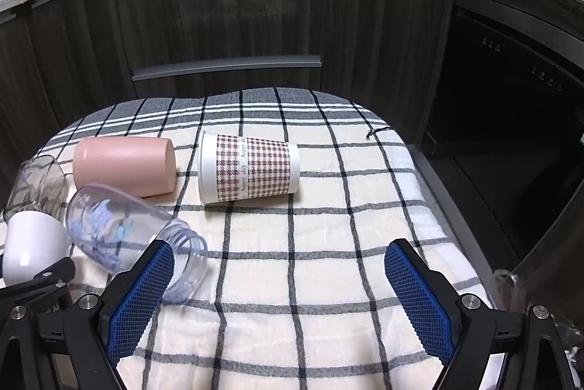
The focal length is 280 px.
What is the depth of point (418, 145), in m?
1.013
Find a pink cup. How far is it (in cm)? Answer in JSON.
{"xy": [133, 165], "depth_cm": 25.7}
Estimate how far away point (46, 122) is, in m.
0.766
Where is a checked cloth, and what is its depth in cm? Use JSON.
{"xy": [293, 343], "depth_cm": 17.7}
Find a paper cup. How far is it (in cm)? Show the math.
Position in the image: (235, 166)
Opposite edges: (197, 167), (299, 167)
Span in the image = 299 - 197 = 102 px
Real span: about 9.5 cm
Depth = focal length * real span / span in the image = 280 * 9.5 / 102 = 26.1 cm
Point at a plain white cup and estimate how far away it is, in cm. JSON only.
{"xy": [49, 247], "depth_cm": 17.3}
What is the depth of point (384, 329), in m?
0.179
